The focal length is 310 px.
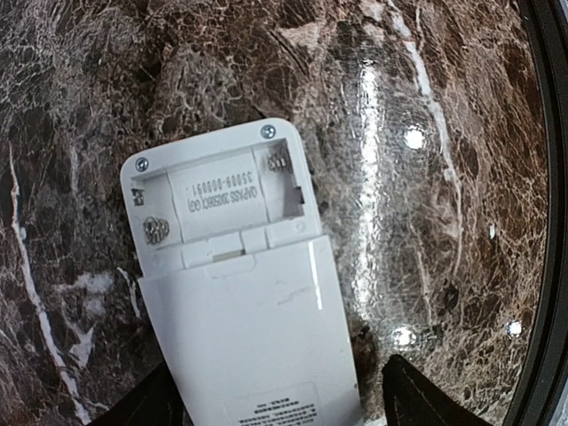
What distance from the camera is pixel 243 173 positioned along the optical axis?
3.52 inches

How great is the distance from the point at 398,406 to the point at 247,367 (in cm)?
5.1

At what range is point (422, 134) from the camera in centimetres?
10.1

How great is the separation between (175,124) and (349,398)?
0.345ft

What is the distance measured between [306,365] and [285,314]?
0.057 feet

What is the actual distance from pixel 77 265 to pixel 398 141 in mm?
123

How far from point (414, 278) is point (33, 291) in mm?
147

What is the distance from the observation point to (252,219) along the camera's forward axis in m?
0.090

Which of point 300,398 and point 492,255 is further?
point 492,255

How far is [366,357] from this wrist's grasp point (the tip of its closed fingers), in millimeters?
31

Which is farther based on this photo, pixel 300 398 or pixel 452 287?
pixel 452 287

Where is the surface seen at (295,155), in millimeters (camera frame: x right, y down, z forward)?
(5, -16, 84)

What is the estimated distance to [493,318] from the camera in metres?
0.104

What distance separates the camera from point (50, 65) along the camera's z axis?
0.091 metres

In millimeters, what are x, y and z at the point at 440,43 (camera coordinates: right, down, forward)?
(69, -72, 102)

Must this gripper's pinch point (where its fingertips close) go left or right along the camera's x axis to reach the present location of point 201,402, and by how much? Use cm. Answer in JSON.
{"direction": "left", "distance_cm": 2.5}

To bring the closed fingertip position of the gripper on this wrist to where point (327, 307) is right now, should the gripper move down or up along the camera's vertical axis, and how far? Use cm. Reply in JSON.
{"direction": "up", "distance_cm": 2.8}

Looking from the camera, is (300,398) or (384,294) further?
(384,294)

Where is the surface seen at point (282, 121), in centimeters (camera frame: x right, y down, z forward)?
(0.2, -2.6, 8.4)

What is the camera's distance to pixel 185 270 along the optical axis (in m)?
0.078

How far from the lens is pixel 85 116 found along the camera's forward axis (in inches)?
3.64

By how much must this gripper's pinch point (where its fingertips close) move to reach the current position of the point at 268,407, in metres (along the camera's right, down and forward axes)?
(-0.005, 0.004, -0.013)

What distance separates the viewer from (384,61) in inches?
3.94

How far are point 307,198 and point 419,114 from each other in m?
0.058

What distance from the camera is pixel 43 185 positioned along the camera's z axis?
0.091 meters
